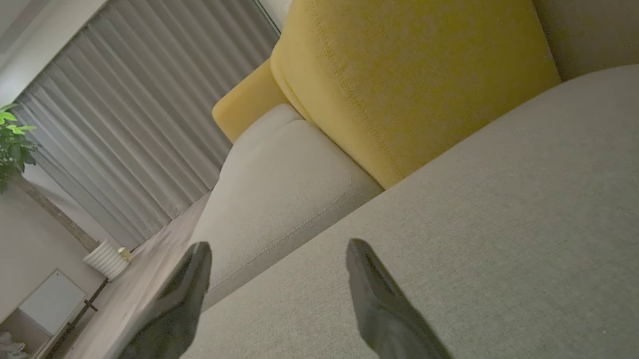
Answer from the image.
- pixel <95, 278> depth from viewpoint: 10.2 ft.
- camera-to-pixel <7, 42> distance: 9.8 ft.
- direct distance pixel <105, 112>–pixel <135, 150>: 1.6 ft.
